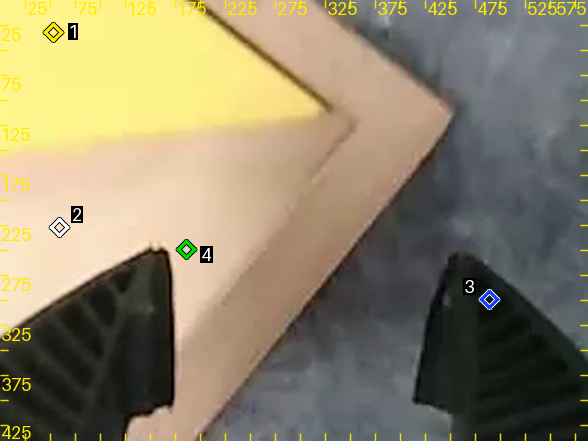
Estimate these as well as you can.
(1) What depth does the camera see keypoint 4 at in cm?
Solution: 14.9
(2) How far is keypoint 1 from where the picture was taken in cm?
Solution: 14.3
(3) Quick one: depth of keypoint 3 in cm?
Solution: 11.7
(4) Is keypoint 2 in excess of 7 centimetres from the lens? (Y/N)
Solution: Y
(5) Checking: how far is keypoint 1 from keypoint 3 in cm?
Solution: 7.1
